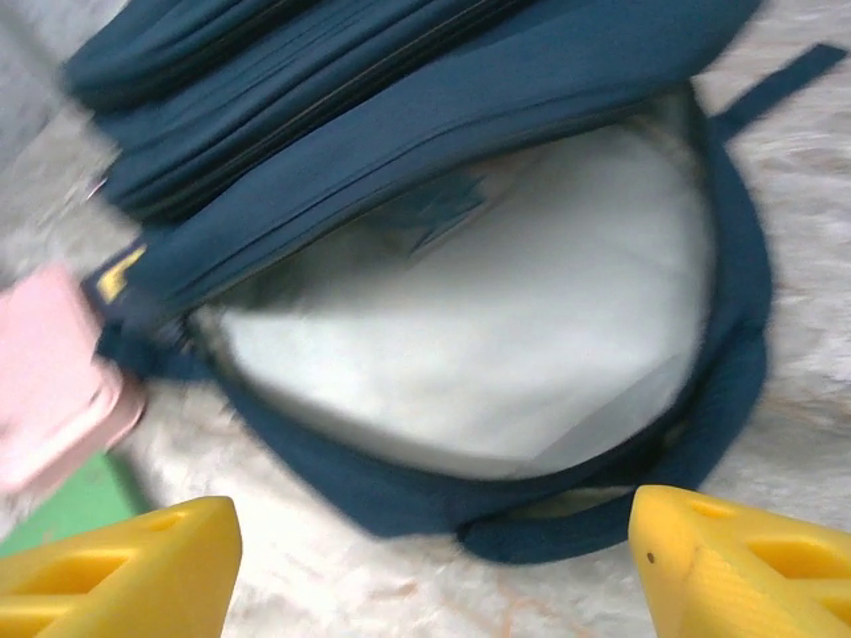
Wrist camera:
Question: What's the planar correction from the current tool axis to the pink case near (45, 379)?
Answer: left by 260 mm, down by 114 mm

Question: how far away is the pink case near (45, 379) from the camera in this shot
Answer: approx. 350 mm

